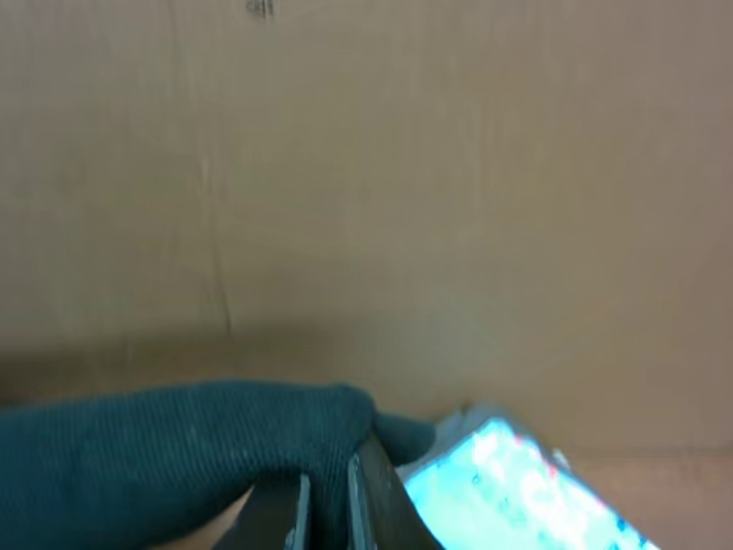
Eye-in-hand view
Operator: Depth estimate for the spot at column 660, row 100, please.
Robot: About 33.8 centimetres.
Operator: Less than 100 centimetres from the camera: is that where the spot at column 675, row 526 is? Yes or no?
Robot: Yes.
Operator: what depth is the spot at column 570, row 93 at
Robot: About 32.6 centimetres.
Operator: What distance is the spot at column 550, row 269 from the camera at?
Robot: About 43.8 centimetres.
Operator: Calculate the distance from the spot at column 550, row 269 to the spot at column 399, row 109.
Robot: About 20.8 centimetres.
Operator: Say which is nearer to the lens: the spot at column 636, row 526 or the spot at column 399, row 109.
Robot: The spot at column 399, row 109.
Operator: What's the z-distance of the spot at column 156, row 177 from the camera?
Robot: About 32.7 centimetres.
